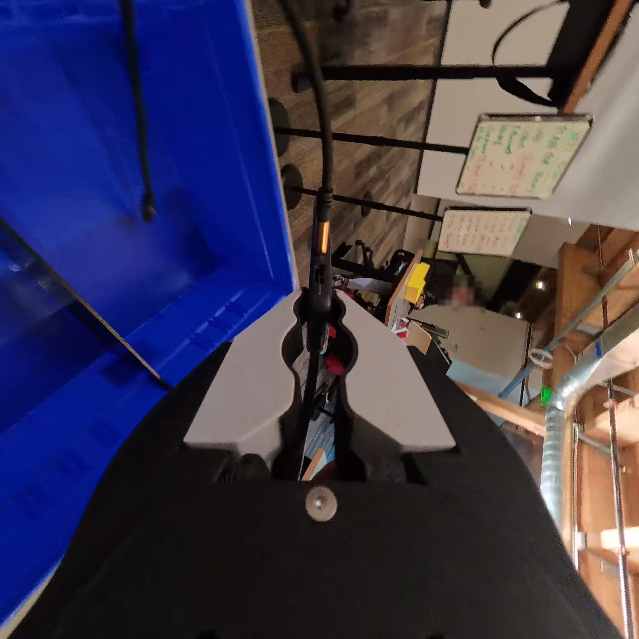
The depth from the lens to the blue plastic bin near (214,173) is 21.5cm.
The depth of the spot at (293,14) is 9.7cm.
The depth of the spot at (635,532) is 227.5cm.
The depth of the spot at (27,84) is 14.8cm.
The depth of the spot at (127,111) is 18.9cm.
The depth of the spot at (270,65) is 121.0cm.
